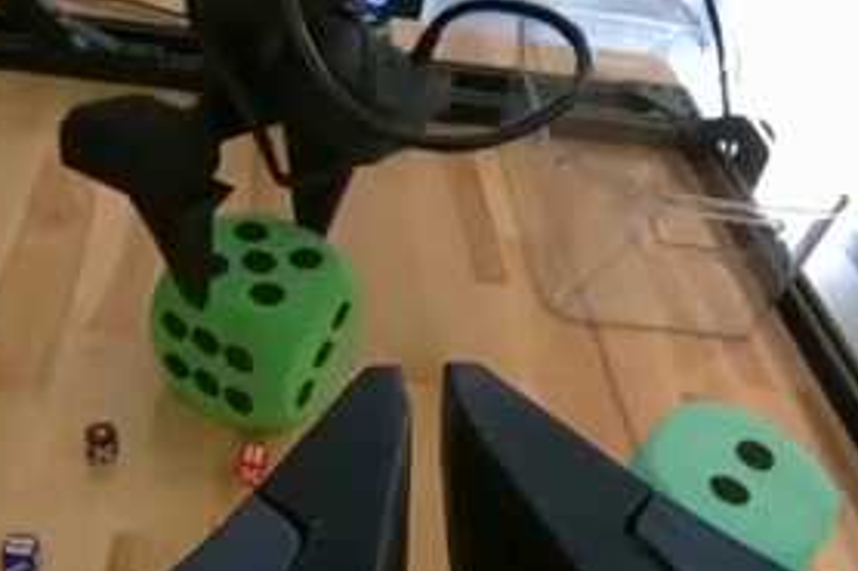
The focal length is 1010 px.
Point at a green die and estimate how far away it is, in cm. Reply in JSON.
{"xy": [251, 350], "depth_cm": 46.8}
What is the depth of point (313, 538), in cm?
6.8
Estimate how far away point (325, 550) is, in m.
0.066
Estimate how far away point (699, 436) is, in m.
0.442
